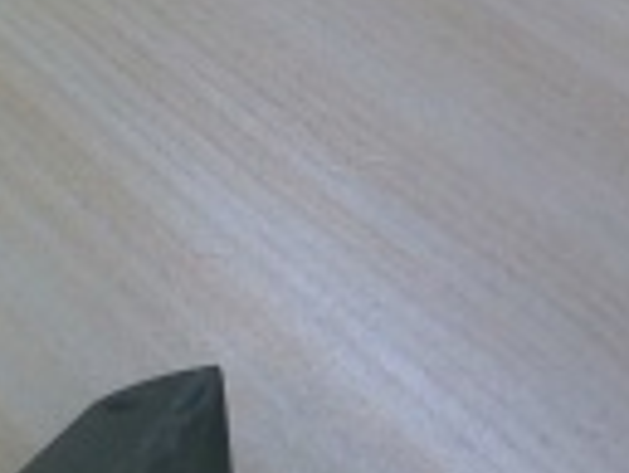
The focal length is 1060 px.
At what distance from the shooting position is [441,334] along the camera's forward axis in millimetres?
119

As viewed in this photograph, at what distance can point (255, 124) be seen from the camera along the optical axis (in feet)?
0.465

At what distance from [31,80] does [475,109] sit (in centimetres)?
5.9

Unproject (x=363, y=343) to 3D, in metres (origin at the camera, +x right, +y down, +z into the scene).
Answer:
(0.006, 0.012, 0.120)

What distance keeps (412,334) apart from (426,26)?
0.159 feet

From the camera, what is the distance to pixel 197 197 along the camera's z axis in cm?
13.6

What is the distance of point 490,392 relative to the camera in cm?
11.3

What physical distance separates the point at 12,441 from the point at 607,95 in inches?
3.23

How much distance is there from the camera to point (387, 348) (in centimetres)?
11.9

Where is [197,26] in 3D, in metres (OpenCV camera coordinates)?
(-0.015, -0.028, 0.154)

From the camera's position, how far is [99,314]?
0.128 m

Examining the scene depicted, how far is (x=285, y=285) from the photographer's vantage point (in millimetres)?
126

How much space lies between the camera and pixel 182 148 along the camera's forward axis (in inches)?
5.55

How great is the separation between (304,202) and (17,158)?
0.124 ft

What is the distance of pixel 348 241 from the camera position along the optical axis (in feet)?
0.422

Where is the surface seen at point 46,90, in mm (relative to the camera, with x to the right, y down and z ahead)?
(-34, -18, 151)

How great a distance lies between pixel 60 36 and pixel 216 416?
0.083m
